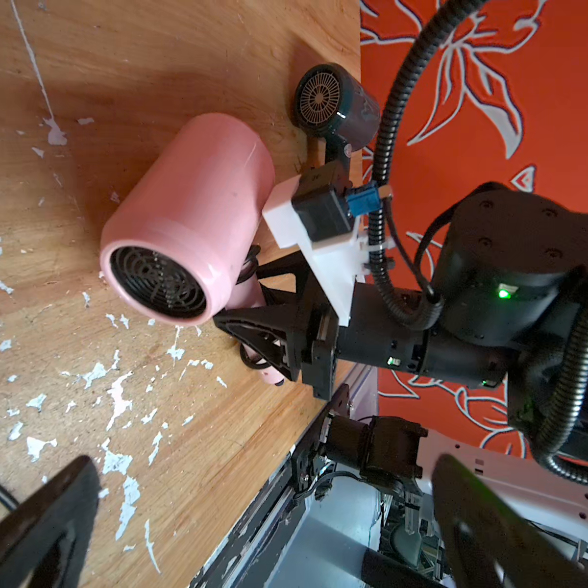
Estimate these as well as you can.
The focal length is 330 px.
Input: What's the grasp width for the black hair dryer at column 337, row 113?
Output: Around 9.6 cm.
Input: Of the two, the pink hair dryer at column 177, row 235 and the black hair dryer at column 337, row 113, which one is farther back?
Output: The black hair dryer.
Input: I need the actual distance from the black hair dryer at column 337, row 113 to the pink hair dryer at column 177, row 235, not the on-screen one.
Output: Around 26.1 cm.
